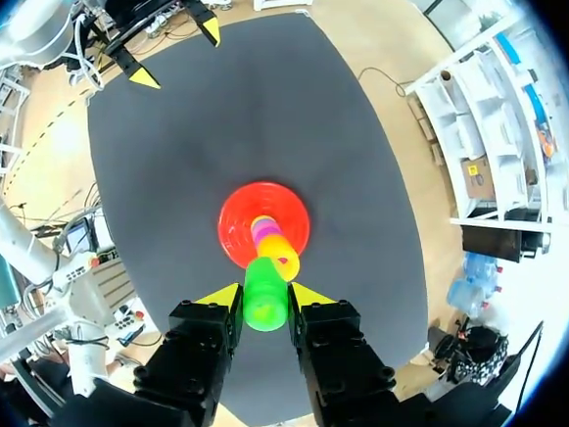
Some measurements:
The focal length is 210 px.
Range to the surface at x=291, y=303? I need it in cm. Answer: 10.5
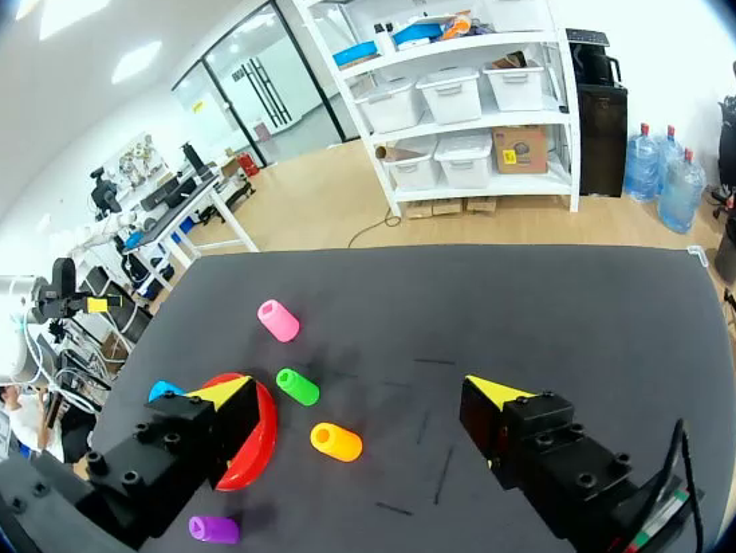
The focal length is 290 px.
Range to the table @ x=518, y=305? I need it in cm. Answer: 29.6
